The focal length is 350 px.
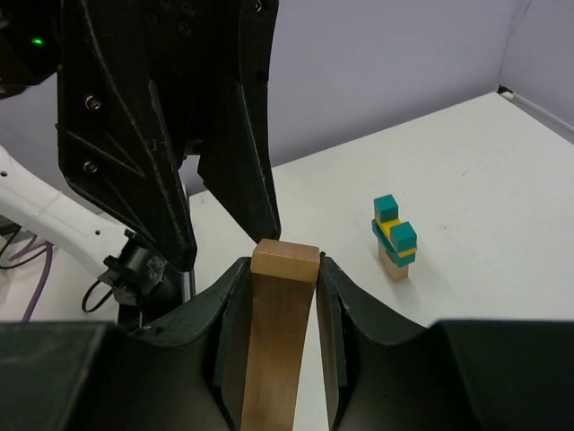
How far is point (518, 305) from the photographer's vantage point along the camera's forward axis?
44.9 cm

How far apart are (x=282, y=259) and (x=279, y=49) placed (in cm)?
60.2

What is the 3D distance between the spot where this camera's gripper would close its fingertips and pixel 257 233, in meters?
0.02

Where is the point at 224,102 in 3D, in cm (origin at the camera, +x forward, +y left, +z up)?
(17.1, 2.9, 5.4)

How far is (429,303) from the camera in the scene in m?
0.48

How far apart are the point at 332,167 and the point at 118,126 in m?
0.60

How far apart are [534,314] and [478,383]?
518mm

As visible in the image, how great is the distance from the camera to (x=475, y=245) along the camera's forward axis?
0.52m

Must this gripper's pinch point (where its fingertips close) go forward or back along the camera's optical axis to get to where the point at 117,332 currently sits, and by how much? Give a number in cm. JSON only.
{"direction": "back", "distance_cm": 11.5}

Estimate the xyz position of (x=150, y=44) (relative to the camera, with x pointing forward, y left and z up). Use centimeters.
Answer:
(15.3, 5.8, 7.4)

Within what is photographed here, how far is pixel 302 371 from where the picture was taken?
44.4cm

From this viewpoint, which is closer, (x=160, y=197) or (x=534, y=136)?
(x=160, y=197)

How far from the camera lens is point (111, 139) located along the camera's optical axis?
0.15m

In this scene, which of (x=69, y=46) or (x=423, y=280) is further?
(x=423, y=280)

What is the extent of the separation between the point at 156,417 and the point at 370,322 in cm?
5.2

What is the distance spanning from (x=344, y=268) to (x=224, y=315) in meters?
0.47

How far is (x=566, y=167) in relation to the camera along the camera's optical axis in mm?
583

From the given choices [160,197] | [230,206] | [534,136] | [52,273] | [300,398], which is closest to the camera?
[160,197]

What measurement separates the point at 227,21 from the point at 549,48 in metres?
0.74

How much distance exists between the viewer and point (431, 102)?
80.2cm

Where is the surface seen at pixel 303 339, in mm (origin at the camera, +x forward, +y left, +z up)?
(144, -8, -51)

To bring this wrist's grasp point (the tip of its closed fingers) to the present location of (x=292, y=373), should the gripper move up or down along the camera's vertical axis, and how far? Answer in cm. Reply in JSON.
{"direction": "down", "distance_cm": 4.7}

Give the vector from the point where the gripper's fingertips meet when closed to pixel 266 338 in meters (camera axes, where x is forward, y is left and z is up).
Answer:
(-0.005, 0.007, -0.030)

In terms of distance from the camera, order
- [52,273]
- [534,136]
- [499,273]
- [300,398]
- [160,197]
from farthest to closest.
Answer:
[52,273], [534,136], [499,273], [300,398], [160,197]

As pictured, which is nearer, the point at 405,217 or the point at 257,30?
the point at 257,30

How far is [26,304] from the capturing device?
655 millimetres

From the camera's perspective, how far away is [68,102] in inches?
5.53
